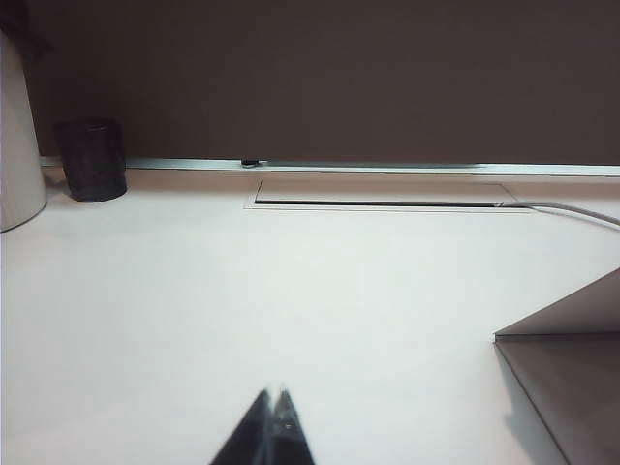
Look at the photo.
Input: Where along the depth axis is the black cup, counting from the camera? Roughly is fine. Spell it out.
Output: Fifty-nine centimetres.
